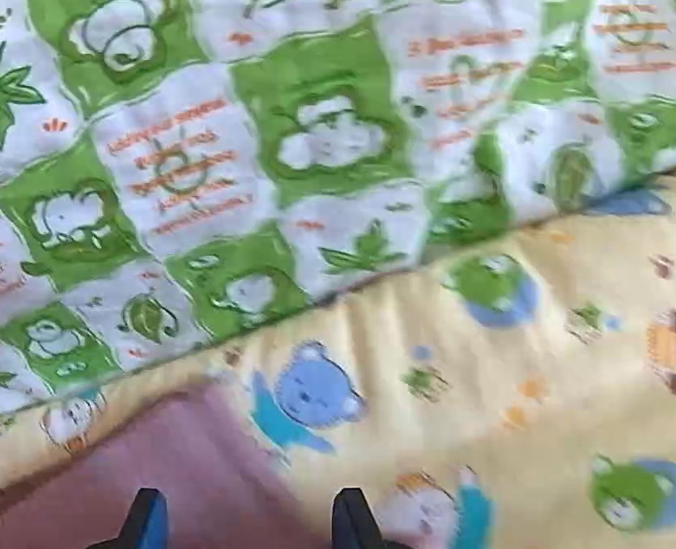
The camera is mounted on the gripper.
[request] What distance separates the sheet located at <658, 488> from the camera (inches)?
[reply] 3.8in
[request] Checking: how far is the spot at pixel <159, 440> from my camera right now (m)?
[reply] 0.143m
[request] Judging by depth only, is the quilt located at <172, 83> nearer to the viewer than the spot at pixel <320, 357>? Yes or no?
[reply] yes
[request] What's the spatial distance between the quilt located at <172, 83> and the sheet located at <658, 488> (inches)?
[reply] 6.1in
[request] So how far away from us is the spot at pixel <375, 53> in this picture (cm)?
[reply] 11.3cm
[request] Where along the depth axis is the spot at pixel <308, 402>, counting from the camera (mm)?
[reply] 145mm
